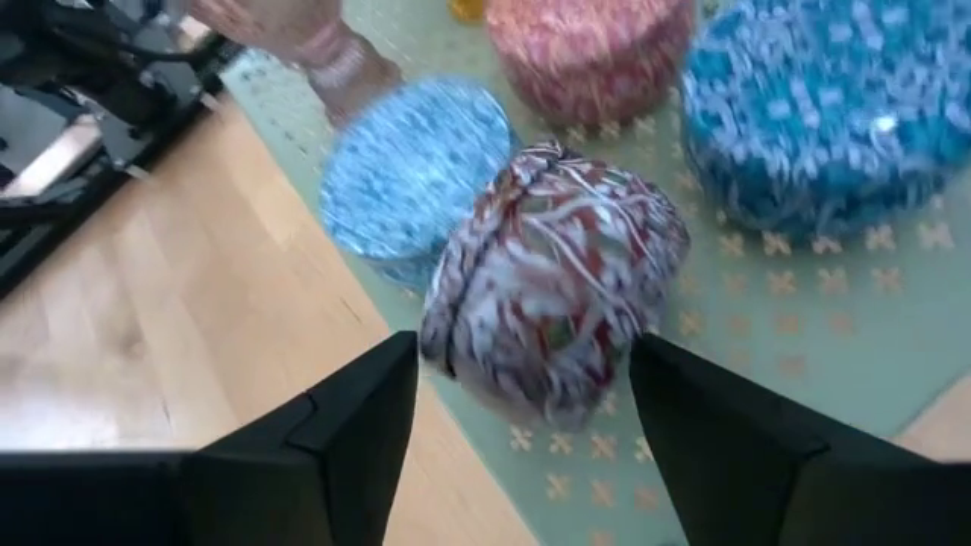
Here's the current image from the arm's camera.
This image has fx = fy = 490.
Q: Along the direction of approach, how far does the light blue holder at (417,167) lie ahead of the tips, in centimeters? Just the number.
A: 4.3
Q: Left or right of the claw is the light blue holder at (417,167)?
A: left
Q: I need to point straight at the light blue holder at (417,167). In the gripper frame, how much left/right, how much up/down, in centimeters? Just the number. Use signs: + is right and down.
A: -2.9, -3.4
